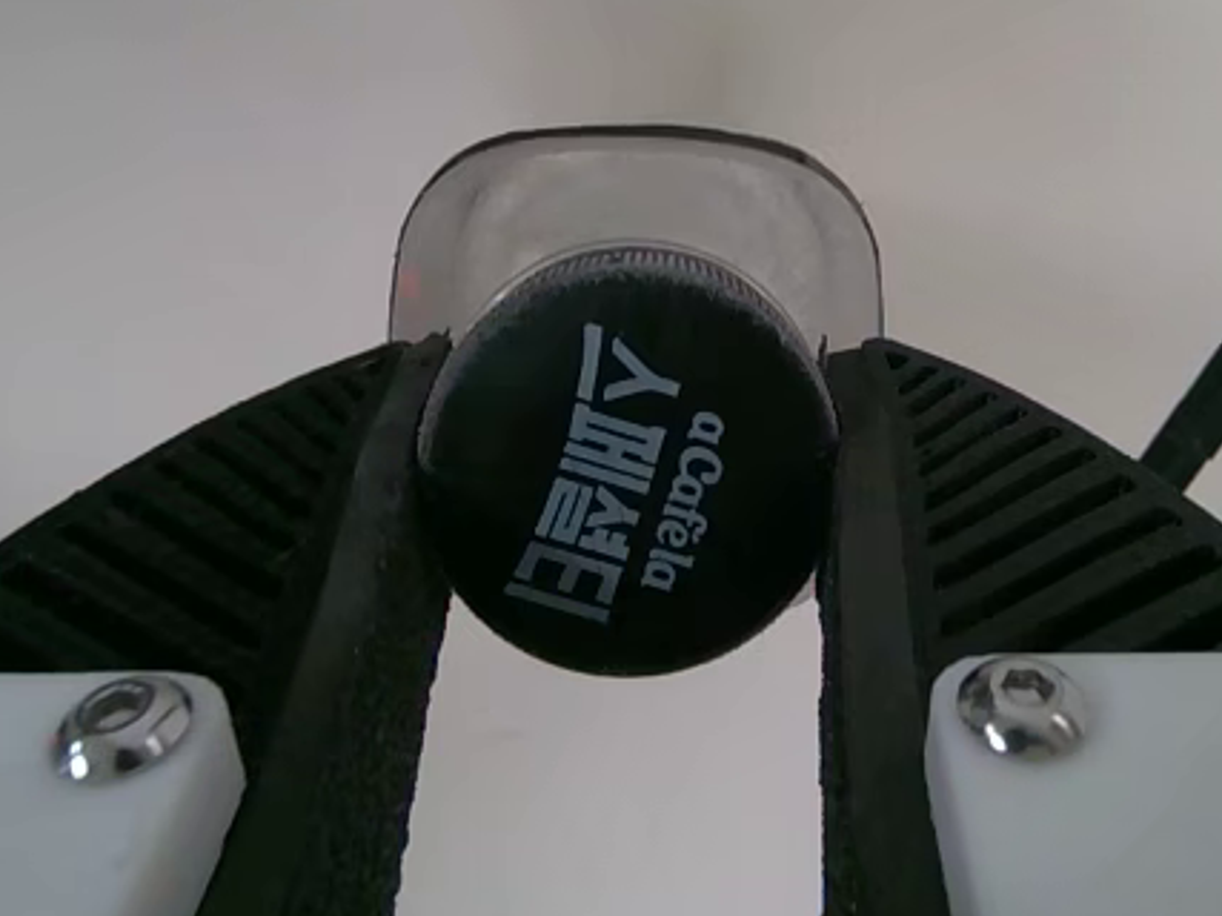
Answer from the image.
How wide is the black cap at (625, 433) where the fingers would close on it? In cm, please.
about 3.7 centimetres
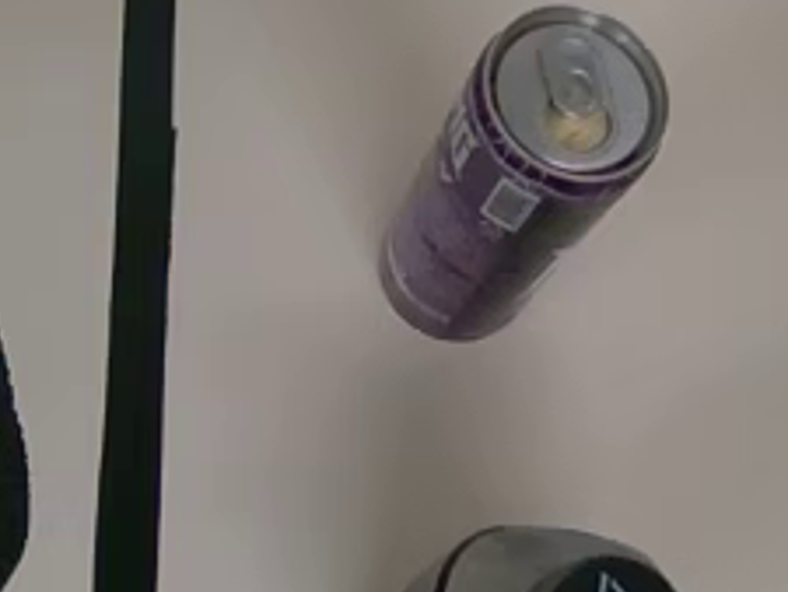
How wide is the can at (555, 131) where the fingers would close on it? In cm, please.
about 5.2 centimetres
